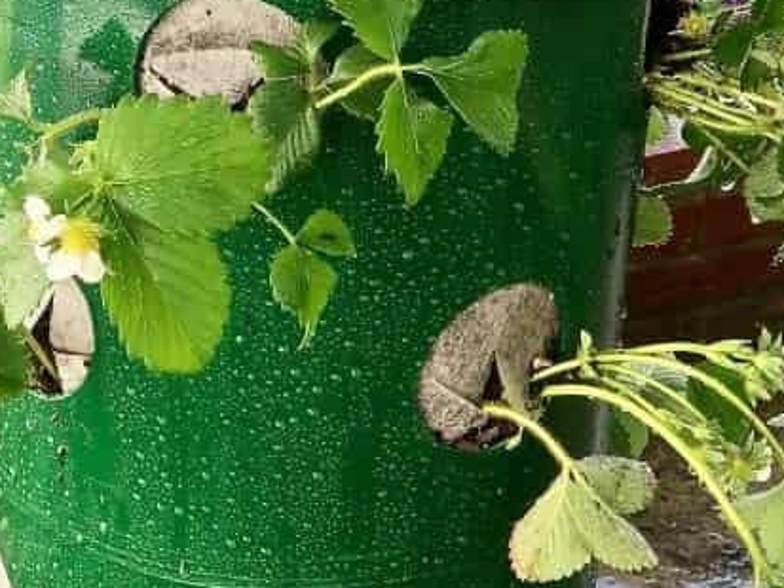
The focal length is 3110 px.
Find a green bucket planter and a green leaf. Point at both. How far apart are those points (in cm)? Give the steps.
Green bucket planter: pixel (329, 442), depth ≈ 125.6 cm
Green leaf: pixel (179, 164), depth ≈ 110.4 cm
Difference across the image ≈ 12.5 cm
Depth difference = 125.6 − 110.4 = 15.2 cm
Straight-line distance = √(difference across the image² + depth difference²) = √(12.5² + 15.2²) = 19.7 cm
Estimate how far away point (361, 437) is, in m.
1.26
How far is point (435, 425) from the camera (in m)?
1.27
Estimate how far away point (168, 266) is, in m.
1.11
